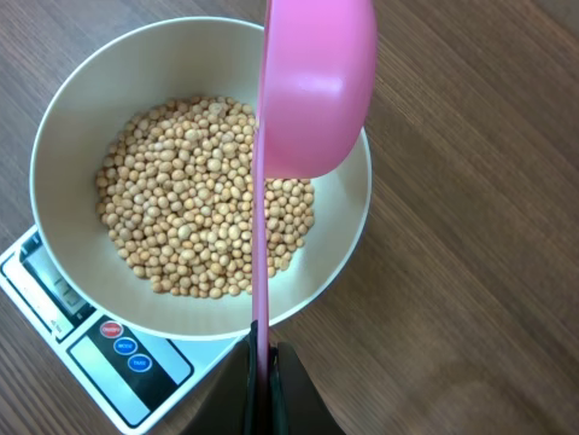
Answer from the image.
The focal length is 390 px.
Input: Tell me the distance between the camera and the round white bowl at <64, 138>.
Output: Somewhere near 7.8 inches.
Input: Guess how far the point at <492, 302> is from the lens.
Output: About 11.9 inches.
Input: Camera distance of the pink plastic scoop at <319, 83>?
Output: 4.1 inches, roughly.
Input: Determine whether the point at <76, 415> is positioned farther from the camera than the point at <106, 85>.
Output: yes
Input: Out of the point at <161, 245> and the point at <548, 267>, which is closer in?
Output: It looks like the point at <161, 245> is nearer.
Input: Distance from the round white bowl at <64, 138> to the pink plastic scoop at <319, 83>?
Output: Roughly 6.1 inches.
Input: Could you check if the point at <299, 318> is closer to the camera than 5.5 inches?
Output: no
Input: what is distance of the point at <556, 249> to the camera
Output: About 12.5 inches.
